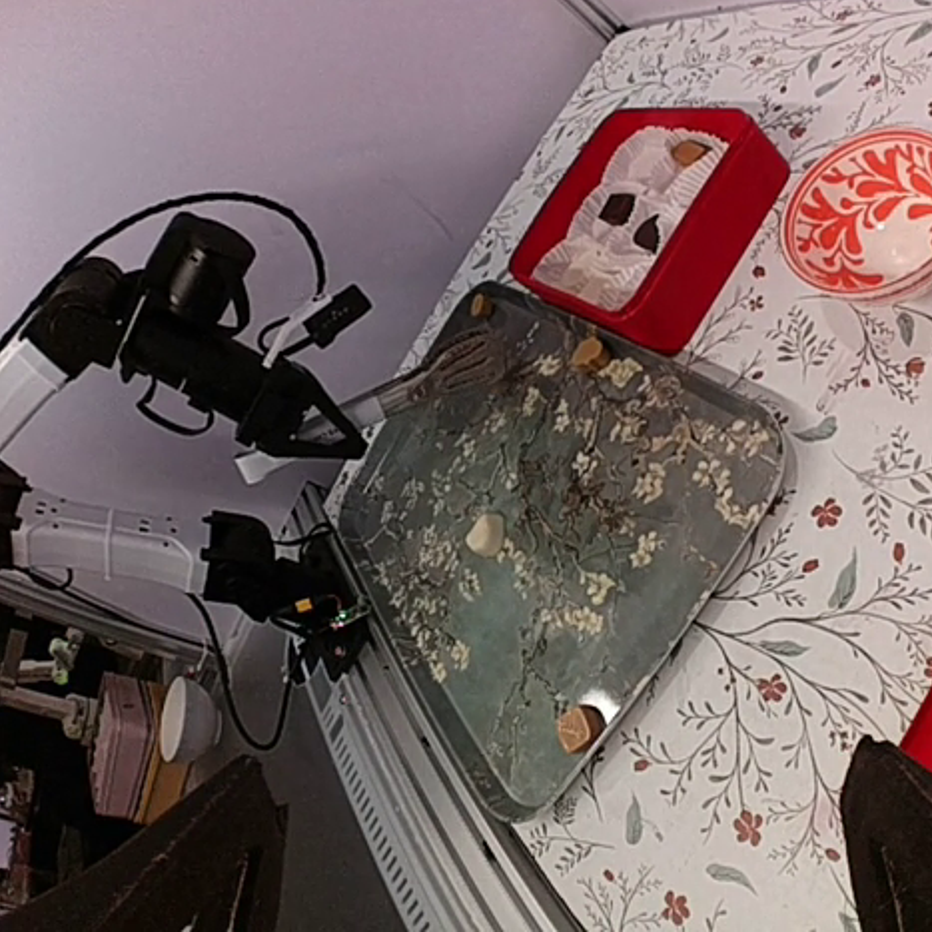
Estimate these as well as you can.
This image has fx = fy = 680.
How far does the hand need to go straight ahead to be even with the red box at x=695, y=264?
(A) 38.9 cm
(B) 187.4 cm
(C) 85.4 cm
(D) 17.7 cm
(A) 38.9 cm
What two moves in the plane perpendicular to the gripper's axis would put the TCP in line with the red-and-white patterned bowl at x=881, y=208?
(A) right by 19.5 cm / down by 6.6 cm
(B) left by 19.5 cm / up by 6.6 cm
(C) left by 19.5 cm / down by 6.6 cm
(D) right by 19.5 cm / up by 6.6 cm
(D) right by 19.5 cm / up by 6.6 cm
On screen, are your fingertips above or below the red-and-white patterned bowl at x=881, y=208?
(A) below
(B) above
(A) below
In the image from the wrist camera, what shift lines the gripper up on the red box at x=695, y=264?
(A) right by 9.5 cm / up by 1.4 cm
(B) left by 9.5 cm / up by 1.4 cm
(A) right by 9.5 cm / up by 1.4 cm
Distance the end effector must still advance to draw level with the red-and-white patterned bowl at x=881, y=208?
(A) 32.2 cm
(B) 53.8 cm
(A) 32.2 cm
